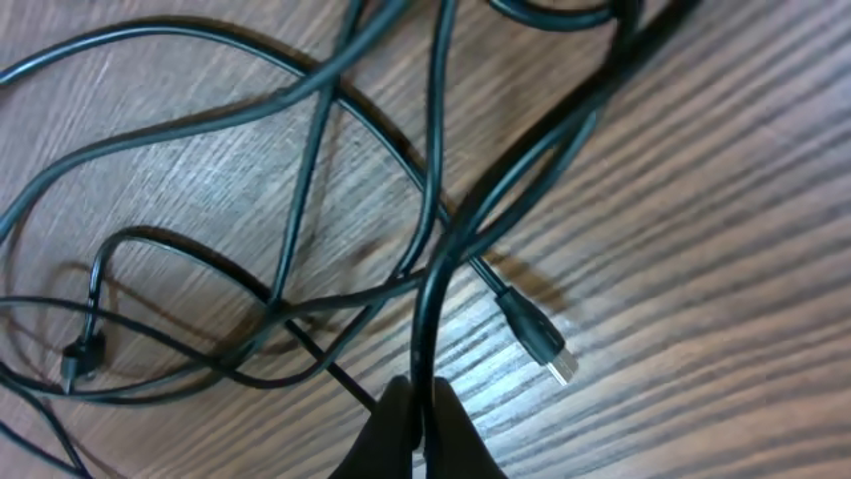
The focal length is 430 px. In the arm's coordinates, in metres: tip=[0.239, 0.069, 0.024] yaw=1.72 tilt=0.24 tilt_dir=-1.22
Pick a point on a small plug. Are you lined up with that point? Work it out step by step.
Small plug: pixel (84, 353)
Going straight down, the gripper lands at: (450, 302)
Gap right in the image ~ -0.156 m
Gap up in the image ~ -0.051 m
Image right, in the arm's axes = (cos(yaw), sin(yaw)) = (cos(1.72), sin(1.72)) = (-0.149, 0.989)
Image up, in the arm's axes = (-sin(yaw), cos(yaw)) = (-0.989, -0.149)
Move = gap right * image right + gap up * image up = -0.156 * (-0.149, 0.989) + (-0.051) * (-0.989, -0.149) = (0.074, -0.147) m
Goal = tip + move = (0.239, 0.069) + (0.074, -0.147) = (0.313, -0.078) m
Distance to move = sqrt(0.074**2 + (-0.147)**2) = 0.165 m
Lined up (within 0.02 m)? 0.165 >= 0.02, so no
